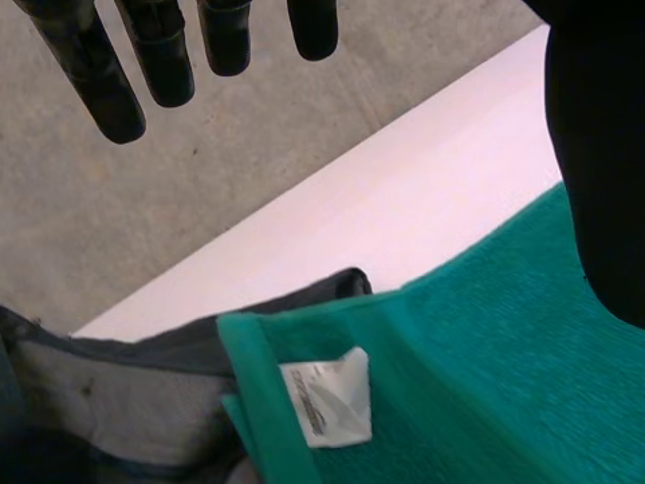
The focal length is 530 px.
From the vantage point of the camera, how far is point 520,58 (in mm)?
618

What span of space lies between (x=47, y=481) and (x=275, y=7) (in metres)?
0.537

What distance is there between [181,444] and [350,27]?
1.785 ft

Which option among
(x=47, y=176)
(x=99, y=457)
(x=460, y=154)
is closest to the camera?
(x=99, y=457)

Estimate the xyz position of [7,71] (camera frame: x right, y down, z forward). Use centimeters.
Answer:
(-32.1, -17.3, 54.2)

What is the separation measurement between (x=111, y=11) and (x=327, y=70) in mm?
243

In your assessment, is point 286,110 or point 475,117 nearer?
point 475,117

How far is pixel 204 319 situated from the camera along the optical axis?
1.302 feet

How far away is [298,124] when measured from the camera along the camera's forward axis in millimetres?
645

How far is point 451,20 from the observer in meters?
0.669

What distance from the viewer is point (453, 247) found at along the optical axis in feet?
1.104

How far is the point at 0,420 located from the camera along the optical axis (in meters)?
0.174

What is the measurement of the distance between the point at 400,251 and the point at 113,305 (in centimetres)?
41.0

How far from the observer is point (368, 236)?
0.417 metres

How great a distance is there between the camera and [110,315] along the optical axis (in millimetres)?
608

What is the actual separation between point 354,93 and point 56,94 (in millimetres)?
335

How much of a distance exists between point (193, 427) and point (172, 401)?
0.015 meters

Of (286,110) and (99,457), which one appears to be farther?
(286,110)

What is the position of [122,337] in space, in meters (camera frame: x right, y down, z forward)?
(-0.200, 0.096, 0.527)

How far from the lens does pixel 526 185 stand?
35.3cm

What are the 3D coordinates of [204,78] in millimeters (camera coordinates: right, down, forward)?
(-132, -184, 598)

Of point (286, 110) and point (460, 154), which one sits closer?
point (460, 154)

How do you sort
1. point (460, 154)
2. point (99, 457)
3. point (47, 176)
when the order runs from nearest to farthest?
point (99, 457) < point (460, 154) < point (47, 176)
